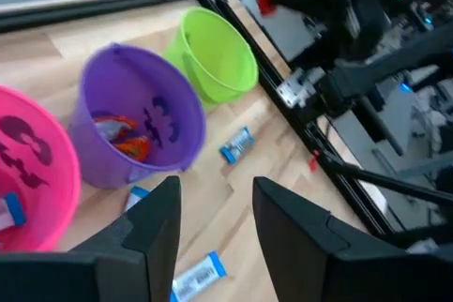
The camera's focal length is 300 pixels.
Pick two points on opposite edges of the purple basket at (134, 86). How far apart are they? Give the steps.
True size ≈ 14.4 cm
Opposite edges: (115, 44), (150, 175)
Size in pixels = √((150 − 115)² + (175 − 44)²) = 136 px
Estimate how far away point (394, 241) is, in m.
0.692
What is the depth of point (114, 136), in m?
0.387
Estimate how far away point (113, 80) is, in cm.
36.6
